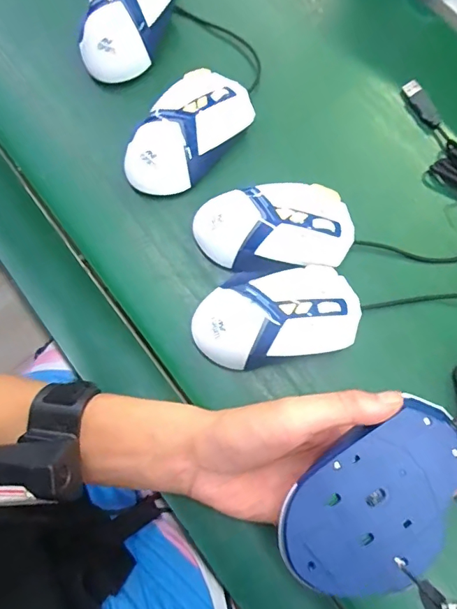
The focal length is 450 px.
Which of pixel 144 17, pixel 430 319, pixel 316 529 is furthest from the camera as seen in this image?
pixel 144 17

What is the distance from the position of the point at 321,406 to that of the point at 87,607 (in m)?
0.327

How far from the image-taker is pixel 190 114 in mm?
357

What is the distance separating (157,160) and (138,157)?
0.63 inches

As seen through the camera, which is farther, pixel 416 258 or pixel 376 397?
pixel 416 258

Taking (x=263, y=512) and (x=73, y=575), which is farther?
(x=73, y=575)

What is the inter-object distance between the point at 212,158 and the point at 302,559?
0.296 m

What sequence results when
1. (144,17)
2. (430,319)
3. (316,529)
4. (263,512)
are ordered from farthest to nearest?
1. (144,17)
2. (430,319)
3. (263,512)
4. (316,529)

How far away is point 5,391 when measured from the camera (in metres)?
0.318

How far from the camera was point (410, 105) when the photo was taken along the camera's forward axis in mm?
407

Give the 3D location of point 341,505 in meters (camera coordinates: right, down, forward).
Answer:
(0.062, 0.110, 0.245)

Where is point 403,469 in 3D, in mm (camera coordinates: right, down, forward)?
(95, 90, 244)

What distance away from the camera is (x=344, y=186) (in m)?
0.411

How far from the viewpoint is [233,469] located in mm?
267

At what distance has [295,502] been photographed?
246 mm

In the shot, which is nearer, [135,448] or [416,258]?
[135,448]

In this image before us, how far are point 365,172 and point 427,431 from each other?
0.251m

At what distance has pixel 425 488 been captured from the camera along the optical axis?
9.51 inches

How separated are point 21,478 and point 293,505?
149 millimetres

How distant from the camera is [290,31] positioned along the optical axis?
0.460 metres

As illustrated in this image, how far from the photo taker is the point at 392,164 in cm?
40.3

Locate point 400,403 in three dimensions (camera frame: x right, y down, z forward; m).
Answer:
(0.094, 0.054, 0.246)

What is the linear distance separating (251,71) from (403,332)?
270mm
